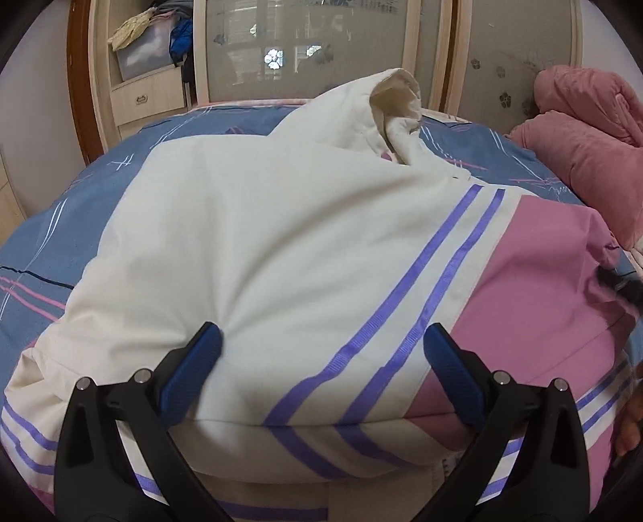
Input: In this photo, does the spot at pixel [365, 177] lie less than 23 centimetres from the point the shot was taken from?
1: Yes
2: No
Output: 1
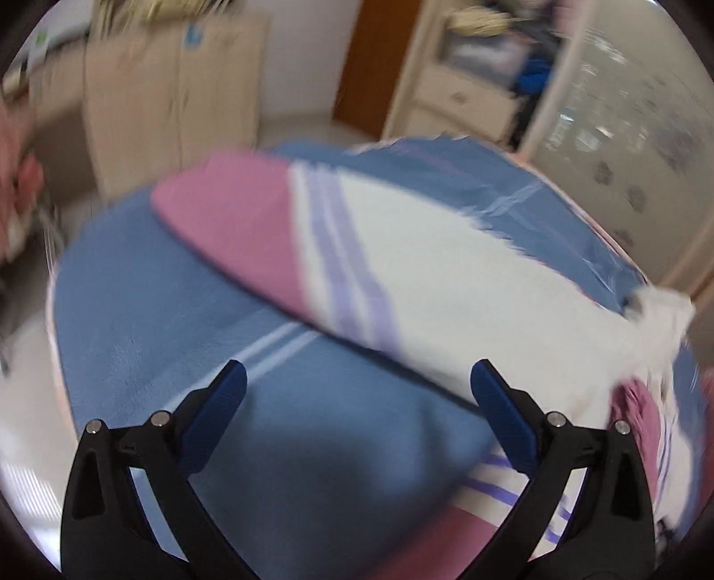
Input: In this photo, does the spot at pixel [475, 486] lie less than 8 centimetres from the point the shot was taken from?
1: Yes
2: No
Output: 2
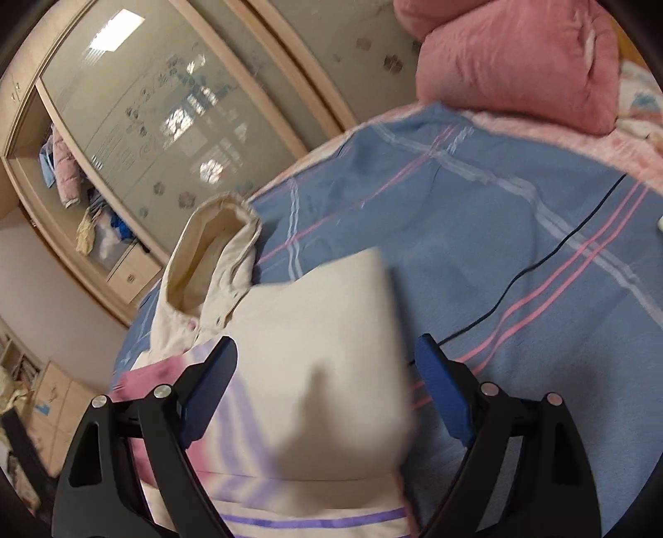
Input: In this photo, does the spot at pixel [187, 405] lie less than 10 centimetres from the point the shot was taken from?
1: Yes
2: No
Output: 1
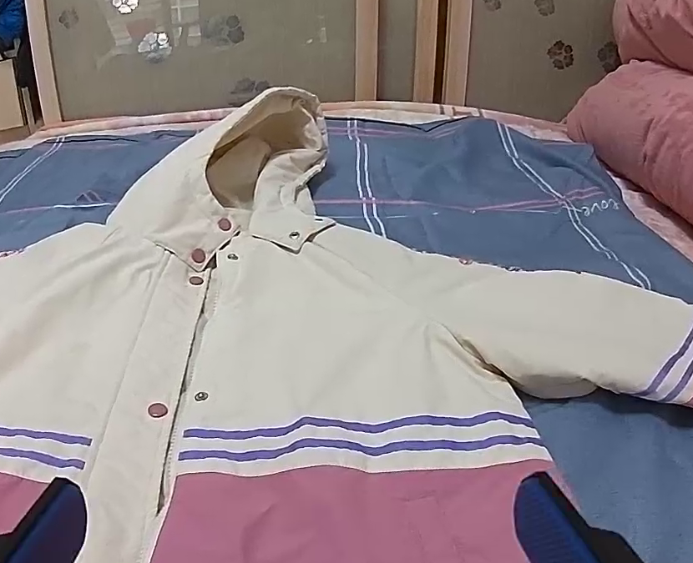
Input: In this photo, does the spot at pixel [624, 246] lie less than 160 centimetres from the point the shot was taken from?
1: Yes
2: No
Output: 1
